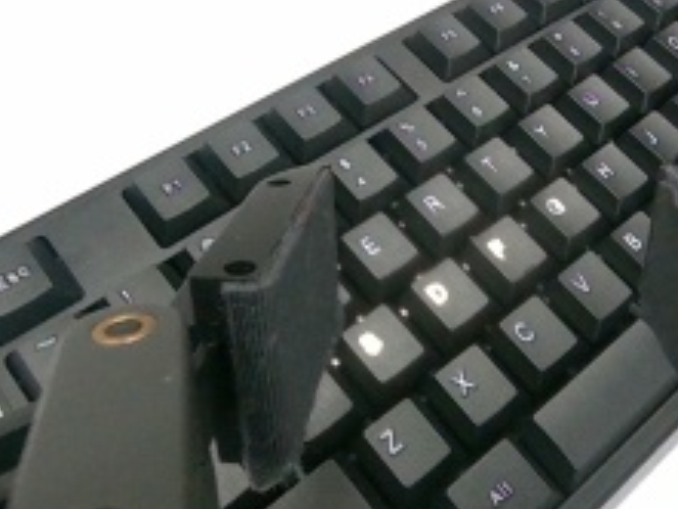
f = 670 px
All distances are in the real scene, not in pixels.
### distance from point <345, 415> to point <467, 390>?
1.0in

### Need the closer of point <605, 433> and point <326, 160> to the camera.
point <605, 433>

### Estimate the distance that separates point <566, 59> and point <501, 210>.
2.1in

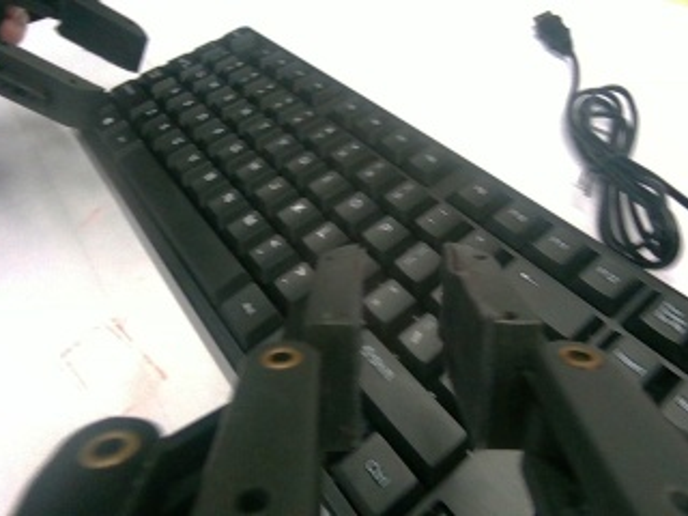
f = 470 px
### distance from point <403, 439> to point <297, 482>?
3.5in

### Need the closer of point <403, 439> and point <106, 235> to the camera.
point <403, 439>

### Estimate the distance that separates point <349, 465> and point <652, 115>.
9.1in

